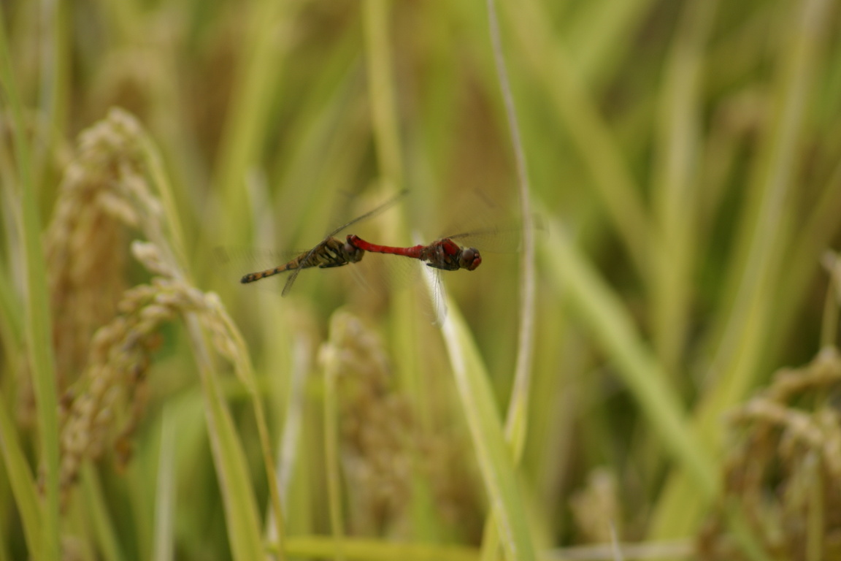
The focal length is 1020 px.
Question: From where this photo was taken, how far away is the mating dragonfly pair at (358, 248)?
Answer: 29.3 centimeters

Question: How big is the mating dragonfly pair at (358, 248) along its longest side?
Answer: 6.7 centimeters

